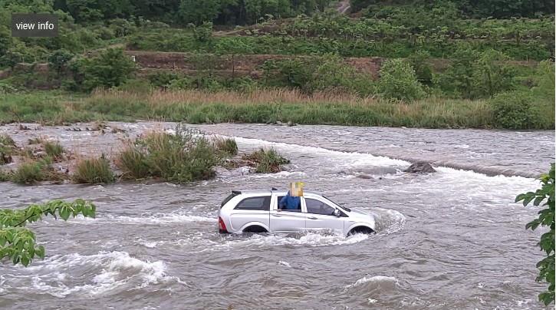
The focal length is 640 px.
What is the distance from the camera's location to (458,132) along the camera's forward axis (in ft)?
108

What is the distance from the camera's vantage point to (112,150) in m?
23.2

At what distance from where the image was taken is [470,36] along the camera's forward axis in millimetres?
68000

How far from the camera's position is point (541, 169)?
832 inches

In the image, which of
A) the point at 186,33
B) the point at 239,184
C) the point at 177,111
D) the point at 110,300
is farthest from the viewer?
the point at 186,33

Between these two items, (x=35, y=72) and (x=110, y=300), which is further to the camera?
(x=35, y=72)

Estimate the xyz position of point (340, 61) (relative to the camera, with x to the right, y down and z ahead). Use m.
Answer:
(4.68, -7.07, 47.91)

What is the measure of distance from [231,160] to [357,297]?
13.1 metres

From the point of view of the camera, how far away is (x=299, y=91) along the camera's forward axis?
46.1 metres

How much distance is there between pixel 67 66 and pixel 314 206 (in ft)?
151

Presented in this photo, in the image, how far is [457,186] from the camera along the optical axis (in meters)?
19.4

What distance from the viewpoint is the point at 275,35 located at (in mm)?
73500

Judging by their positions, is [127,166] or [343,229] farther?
[127,166]

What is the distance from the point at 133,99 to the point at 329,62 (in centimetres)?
1429

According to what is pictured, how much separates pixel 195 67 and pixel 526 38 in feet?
113

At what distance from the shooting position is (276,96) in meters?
41.8

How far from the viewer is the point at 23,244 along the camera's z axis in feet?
18.5

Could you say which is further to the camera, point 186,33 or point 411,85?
point 186,33

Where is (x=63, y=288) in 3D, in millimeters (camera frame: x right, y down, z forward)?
(-3750, 2337, 11117)

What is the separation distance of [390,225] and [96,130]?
70.2ft

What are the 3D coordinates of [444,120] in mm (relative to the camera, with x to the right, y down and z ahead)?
(9387, -1968, 35906)

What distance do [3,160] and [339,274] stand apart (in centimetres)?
1599

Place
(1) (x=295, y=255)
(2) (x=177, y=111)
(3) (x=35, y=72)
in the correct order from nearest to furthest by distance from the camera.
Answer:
(1) (x=295, y=255), (2) (x=177, y=111), (3) (x=35, y=72)
